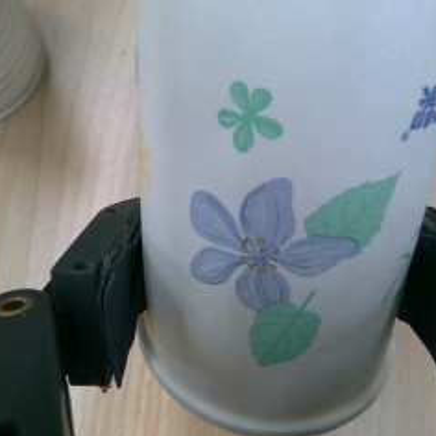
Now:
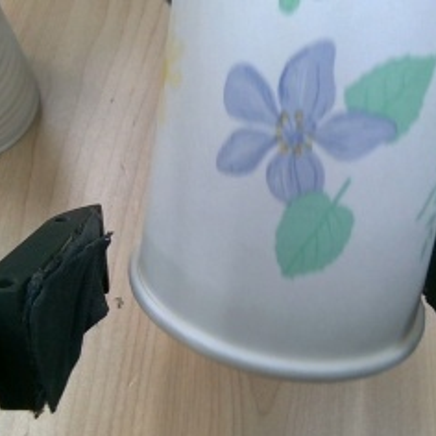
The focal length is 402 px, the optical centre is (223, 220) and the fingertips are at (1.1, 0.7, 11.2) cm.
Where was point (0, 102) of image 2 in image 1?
[4, 61]
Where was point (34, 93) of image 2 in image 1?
[39, 47]
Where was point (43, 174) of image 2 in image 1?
[55, 137]
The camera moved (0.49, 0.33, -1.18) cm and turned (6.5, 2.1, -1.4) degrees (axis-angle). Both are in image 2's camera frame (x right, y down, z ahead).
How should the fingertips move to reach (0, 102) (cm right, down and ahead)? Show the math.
Match in image 1: (4, 61)
Lens distortion: small
With the camera's turn undone = (4, 61) rotated by (-6.5, -2.1, 1.4) degrees = (-3, 104)
Parallax in x = -3 - 0 = -3 px, too small to triangulate
Depth ≈ 17.1 cm
Right of the camera = (x - centre x) * depth / focal length = (0 - 223) * 17.1 / 402 = -9.5 cm
Down from the camera = (y - centre y) * depth / focal length = (102 - 220) * 17.1 / 402 = -5.0 cm
Offset = (right, down, depth) - fingertips = (-9.5, -5.0, 17.1) - (1.1, 0.7, 11.2) = (-10.6, -5.7, 5.9) cm
Would closing now pinch that exact spot? no
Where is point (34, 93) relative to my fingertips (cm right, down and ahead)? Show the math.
Match in image 1: (39, 47)
Lens distortion: small
With the camera's turn undone = (39, 47) rotated by (-6.5, -2.1, 1.4) degrees = (33, 92)
Parallax in x = 33 - 34 = -1 px, too small to triangulate
Depth ≈ 19.6 cm
Right of the camera = (x - centre x) * depth / focal length = (34 - 223) * 19.6 / 402 = -9.2 cm
Down from the camera = (y - centre y) * depth / focal length = (93 - 220) * 19.6 / 402 = -6.2 cm
Offset = (right, down, depth) - fingertips = (-9.2, -6.2, 19.6) - (1.1, 0.7, 11.2) = (-10.3, -6.9, 8.4) cm
Would closing now pinch that exact spot? no
